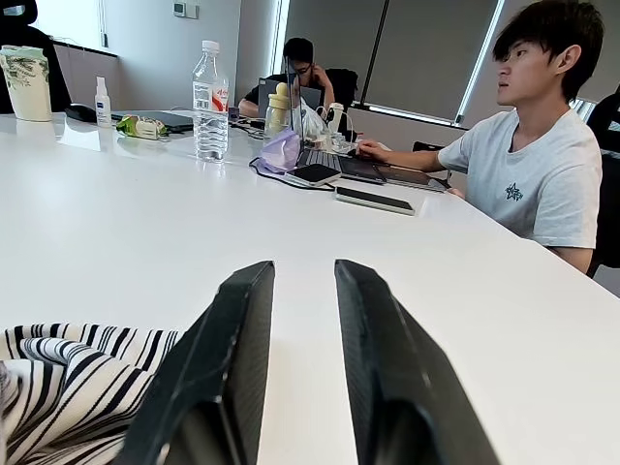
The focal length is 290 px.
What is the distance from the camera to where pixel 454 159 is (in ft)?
3.296

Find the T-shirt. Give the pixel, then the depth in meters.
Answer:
[73,383], 0.130 meters

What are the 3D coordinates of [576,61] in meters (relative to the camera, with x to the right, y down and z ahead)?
(0.633, -0.445, 0.680)

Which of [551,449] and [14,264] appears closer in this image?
[551,449]

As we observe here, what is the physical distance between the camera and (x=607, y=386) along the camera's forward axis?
24.1 cm

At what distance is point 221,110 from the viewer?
0.637 meters

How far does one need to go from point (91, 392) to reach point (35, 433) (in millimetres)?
22

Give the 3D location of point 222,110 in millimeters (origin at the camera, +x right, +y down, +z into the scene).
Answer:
(-188, -300, 637)

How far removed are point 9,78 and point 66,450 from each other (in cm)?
95.6

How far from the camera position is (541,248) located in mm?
555

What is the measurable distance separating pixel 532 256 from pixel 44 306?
2.119ft

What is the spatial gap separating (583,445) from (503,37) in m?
0.935

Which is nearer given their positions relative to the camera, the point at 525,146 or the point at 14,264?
the point at 14,264

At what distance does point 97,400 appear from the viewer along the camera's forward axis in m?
0.129

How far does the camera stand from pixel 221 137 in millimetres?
656

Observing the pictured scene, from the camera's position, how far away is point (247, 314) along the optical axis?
0.222 ft

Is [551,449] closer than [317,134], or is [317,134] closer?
[551,449]

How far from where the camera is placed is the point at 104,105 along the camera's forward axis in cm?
77.7
